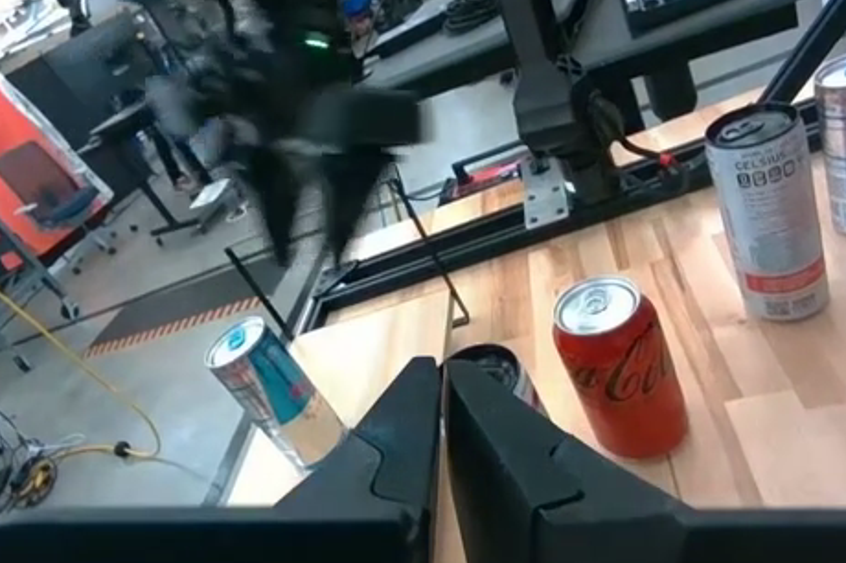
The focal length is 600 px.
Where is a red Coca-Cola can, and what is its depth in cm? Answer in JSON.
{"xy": [607, 330], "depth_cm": 35.4}
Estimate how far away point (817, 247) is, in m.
0.42
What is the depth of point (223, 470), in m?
2.13
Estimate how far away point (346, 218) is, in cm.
34.0
